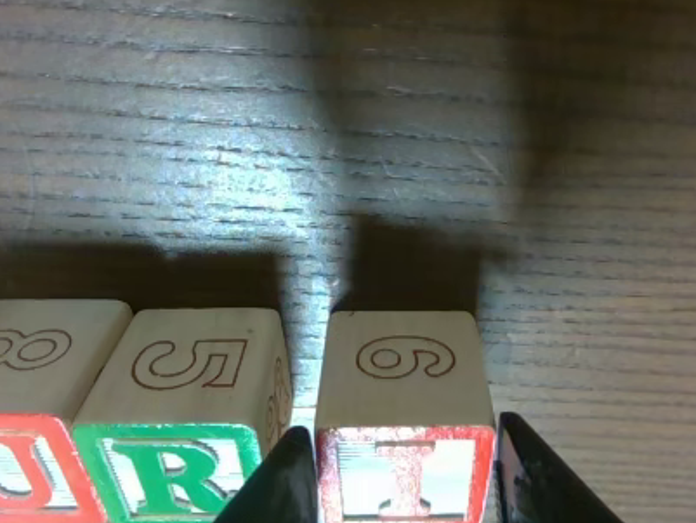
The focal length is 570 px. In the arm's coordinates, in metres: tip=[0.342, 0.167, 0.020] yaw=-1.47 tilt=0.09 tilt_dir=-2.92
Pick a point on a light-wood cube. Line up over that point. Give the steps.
Light-wood cube: at (405, 431)
Going straight down, the gripper lands at: (389, 468)
Gap right in the image ≈ 0.003 m
Gap up in the image ≈ 0.010 m
Image right, in the arm's axes = (cos(yaw), sin(yaw)) = (cos(-1.47), sin(-1.47)) = (0.101, -0.995)
Image up, in the arm's axes = (-sin(yaw), cos(yaw)) = (0.995, 0.101)
Move = gap right × image right + gap up × image up = 0.003 × (0.101, -0.995) + 0.010 × (0.995, 0.101) = (0.010, -0.002) m
Goal = tip + move = (0.342, 0.167) + (0.010, -0.002) = (0.352, 0.165) m
Length of the move = √(0.010² + (-0.002)²) = 0.010 m
Already lined up (within 0.02 m)? 0.010 < 0.02, so yes
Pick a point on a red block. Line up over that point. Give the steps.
Red block: at (0, 475)
Going straight down, the gripper lands at: (389, 468)
Gap right in the image ≈ -0.065 m
Gap up in the image ≈ -0.001 m
Image right, in the arm's axes = (cos(yaw), sin(yaw)) = (cos(-1.47), sin(-1.47)) = (0.101, -0.995)
Image up, in the arm's axes = (-sin(yaw), cos(yaw)) = (0.995, 0.101)
Move = gap right × image right + gap up × image up = -0.065 × (0.101, -0.995) + (-0.001) × (0.995, 0.101) = (-0.008, 0.065) m
Goal = tip + move = (0.342, 0.167) + (-0.008, 0.065) = (0.334, 0.232) m
Length of the move = √((-0.008)² + 0.065²) = 0.065 m
Already lined up (within 0.02 m)? 0.065 ≥ 0.02, so no
